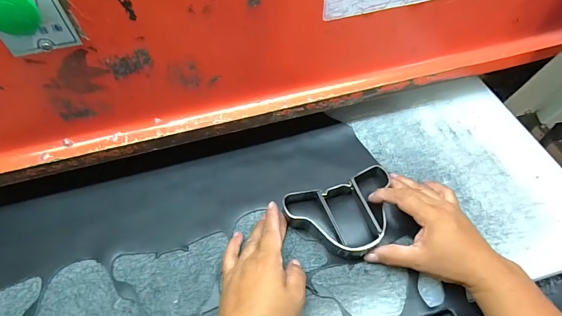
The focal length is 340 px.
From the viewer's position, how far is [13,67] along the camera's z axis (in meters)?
0.32

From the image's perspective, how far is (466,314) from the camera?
366 mm

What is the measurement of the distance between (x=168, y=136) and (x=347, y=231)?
0.817ft

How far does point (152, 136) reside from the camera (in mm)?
420

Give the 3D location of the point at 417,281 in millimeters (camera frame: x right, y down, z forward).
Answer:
(154, 139, 384)

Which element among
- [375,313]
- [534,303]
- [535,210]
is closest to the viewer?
[534,303]

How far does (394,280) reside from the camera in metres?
0.39

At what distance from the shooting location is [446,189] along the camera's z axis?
42.8cm

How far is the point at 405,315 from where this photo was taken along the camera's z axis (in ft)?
1.19

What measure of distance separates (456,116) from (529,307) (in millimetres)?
296

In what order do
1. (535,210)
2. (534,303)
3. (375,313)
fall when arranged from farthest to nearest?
(535,210) → (375,313) → (534,303)

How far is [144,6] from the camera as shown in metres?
0.31

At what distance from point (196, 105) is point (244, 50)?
9.5 centimetres

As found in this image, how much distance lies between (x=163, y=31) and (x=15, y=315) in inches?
13.54

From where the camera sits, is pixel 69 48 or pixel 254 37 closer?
pixel 69 48

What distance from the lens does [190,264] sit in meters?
0.40

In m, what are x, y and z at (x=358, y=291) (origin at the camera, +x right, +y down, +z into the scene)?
(0.087, 0.149, 0.379)

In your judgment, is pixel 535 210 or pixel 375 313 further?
pixel 535 210

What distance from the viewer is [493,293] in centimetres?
32.6

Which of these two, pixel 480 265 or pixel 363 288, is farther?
pixel 363 288

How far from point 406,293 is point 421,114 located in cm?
27.6

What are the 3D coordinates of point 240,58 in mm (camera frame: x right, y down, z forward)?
(-47, -114, 390)

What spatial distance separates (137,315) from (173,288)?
0.144 feet
